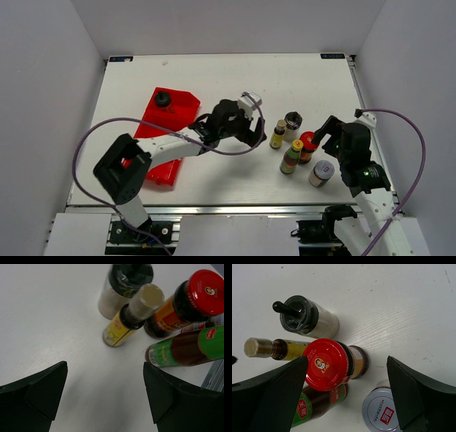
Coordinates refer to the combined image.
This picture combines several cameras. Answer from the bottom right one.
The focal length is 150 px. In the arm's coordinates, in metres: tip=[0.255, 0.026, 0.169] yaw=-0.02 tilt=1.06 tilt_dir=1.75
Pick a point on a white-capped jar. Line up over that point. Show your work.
White-capped jar: pixel (381, 415)
Spot straight below the gripper: (376, 361)
Offset right in the image ≈ 0.023 m
Offset up in the image ≈ -0.071 m
Image right, in the arm's axes = (cos(yaw), sin(yaw)) = (cos(-0.02), sin(-0.02)) = (1.000, -0.020)
Image up, in the arm's axes = (-sin(yaw), cos(yaw)) = (0.020, 1.000)
Move = offset right × image right + offset up × image up = 0.023 × (1.000, -0.020) + (-0.071) × (0.020, 1.000) = (0.022, -0.071) m
Goal = tip + move = (0.255, 0.026) + (0.022, -0.071) = (0.277, -0.045) m
Distance to move = √(0.022² + (-0.071)²) = 0.074 m
Lined up already (within 0.02 m)? 0.074 ≥ 0.02, so no
